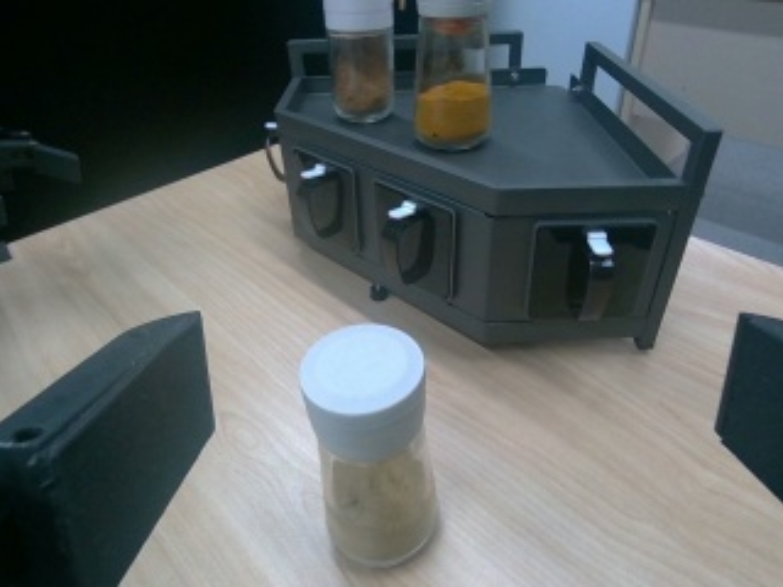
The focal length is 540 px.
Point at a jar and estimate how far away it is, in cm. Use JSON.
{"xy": [363, 363], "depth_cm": 25.9}
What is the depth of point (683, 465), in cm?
37.2
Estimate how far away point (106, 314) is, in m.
0.528
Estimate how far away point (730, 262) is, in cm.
56.2
